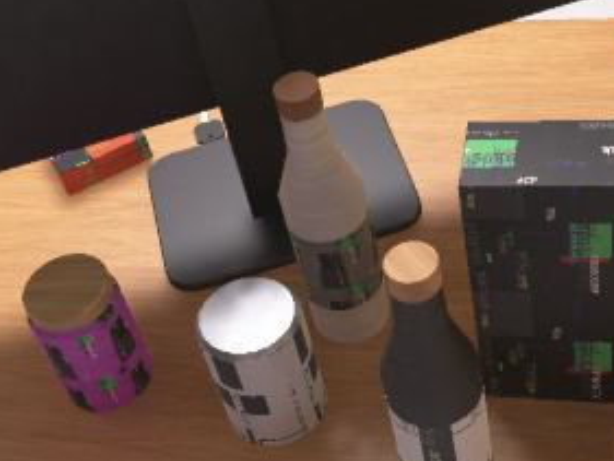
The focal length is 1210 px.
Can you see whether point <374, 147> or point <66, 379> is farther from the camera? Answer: Point <374, 147>.
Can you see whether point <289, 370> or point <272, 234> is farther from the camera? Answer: Point <272, 234>.
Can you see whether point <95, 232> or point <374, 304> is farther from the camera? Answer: Point <95, 232>.
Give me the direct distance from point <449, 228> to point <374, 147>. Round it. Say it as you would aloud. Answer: Eleven centimetres.
